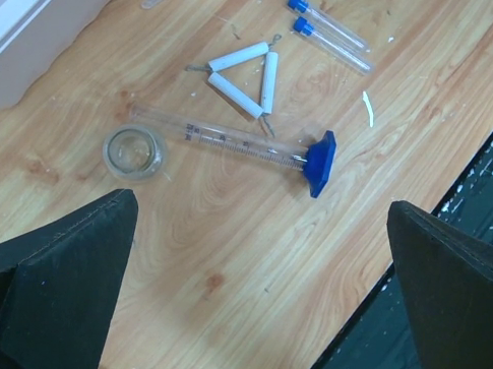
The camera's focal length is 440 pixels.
<question>Relative to my fingertips, how far to the side is the white triangle @ 245,78?</question>
<answer>The sideways correction needed to align the end effector with the white triangle @ 245,78 is 0.02 m to the left.</answer>
<question>At what distance from the camera does the white triangle @ 245,78 appear?</question>
<answer>Looking through the camera, the white triangle @ 245,78 is about 0.39 m away.</answer>
